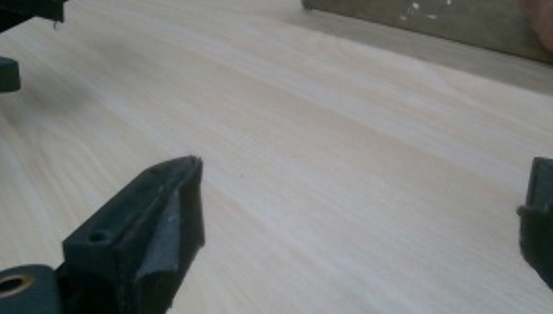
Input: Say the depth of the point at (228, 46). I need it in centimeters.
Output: Seen from the camera, the point at (228, 46) lies at a depth of 34.0 cm.
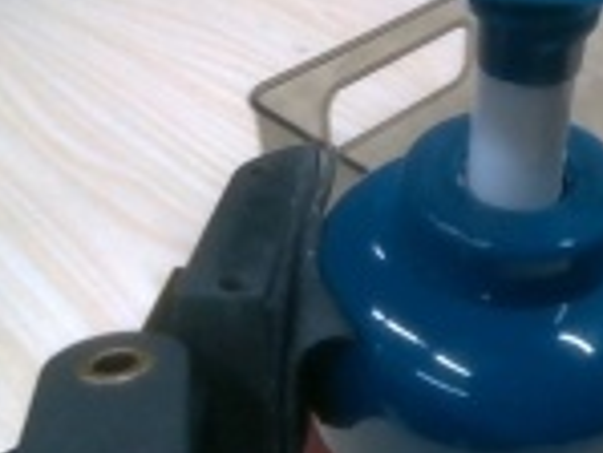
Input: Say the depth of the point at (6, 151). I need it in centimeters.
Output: Seen from the camera, the point at (6, 151) lies at a depth of 41.8 cm.
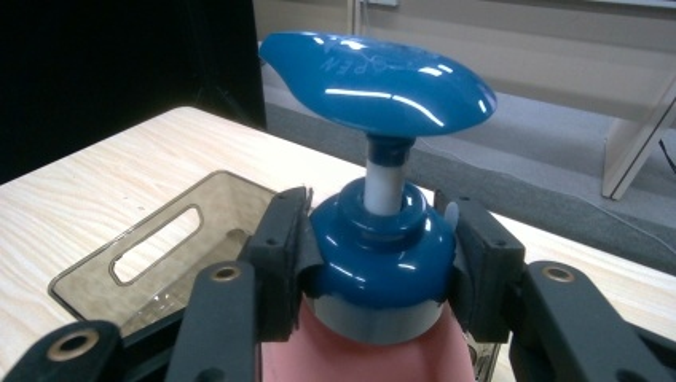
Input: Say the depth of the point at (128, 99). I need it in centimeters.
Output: Seen from the camera, the point at (128, 99) lies at a depth of 110.7 cm.
